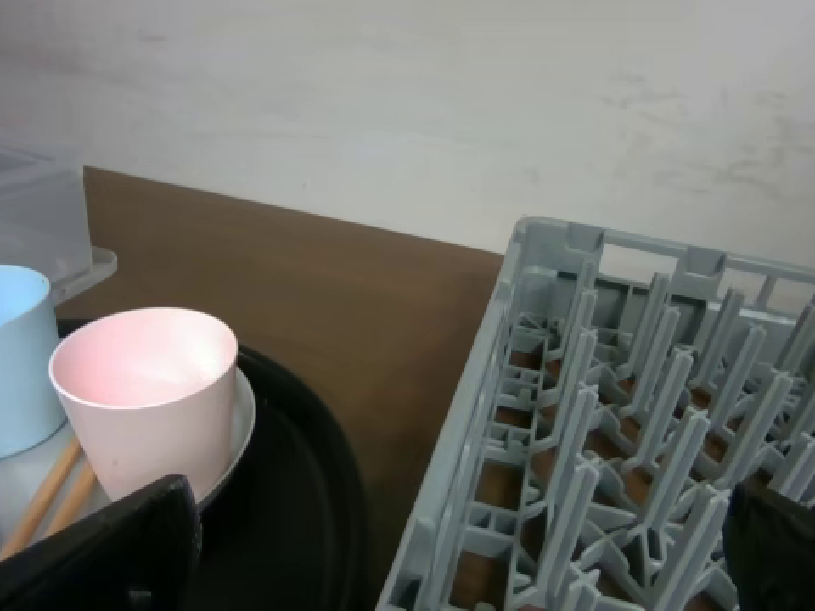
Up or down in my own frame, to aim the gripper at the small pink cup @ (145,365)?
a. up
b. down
b. down
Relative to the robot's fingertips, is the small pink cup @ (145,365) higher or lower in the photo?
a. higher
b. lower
a. higher
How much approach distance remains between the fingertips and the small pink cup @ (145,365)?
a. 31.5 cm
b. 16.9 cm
b. 16.9 cm
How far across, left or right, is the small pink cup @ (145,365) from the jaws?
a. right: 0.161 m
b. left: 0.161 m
b. left: 0.161 m
